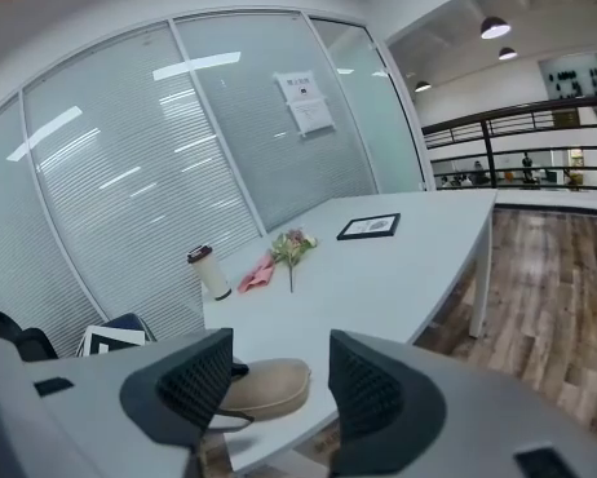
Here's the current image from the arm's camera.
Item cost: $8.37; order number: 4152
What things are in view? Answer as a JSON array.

["table", "cup", "flower", "pink cloth", "picture frame", "tan pouch", "gripper", "glass partition", "paper sign", "blinds", "railing", "ceiling lamps", "wood floor"]

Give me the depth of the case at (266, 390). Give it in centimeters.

23.0

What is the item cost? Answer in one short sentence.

The item cost is $8.37.

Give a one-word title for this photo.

Office

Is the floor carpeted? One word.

No

